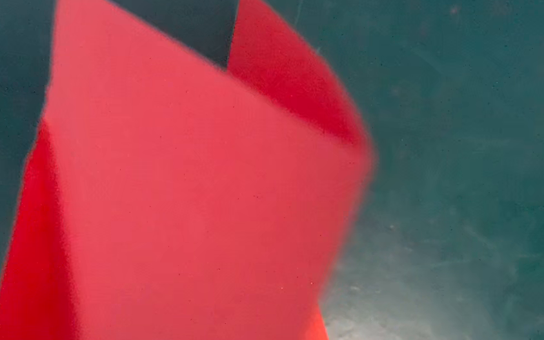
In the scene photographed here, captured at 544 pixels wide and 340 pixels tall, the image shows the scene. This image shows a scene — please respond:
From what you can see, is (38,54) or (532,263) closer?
(38,54)

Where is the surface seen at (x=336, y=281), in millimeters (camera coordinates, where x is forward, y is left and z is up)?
(122, -15, -27)

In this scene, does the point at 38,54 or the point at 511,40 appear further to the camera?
the point at 511,40

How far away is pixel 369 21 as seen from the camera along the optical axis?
12.0cm

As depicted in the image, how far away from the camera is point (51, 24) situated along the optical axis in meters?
0.105

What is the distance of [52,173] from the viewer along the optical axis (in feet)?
0.331

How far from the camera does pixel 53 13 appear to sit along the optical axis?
10.5 centimetres

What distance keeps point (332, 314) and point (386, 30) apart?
6.9cm

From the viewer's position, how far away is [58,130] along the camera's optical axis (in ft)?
0.336

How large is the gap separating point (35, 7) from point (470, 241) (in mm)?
126

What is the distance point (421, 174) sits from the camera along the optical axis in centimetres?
12.4

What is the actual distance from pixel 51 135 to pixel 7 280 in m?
0.040

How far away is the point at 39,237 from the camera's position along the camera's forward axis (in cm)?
10.1

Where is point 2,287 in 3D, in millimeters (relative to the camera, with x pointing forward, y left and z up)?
(106, 74, -31)

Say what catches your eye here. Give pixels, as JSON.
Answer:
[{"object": "red paper plane", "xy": [190, 248]}]

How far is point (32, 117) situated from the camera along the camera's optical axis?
0.346 feet

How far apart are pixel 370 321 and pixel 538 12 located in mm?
82
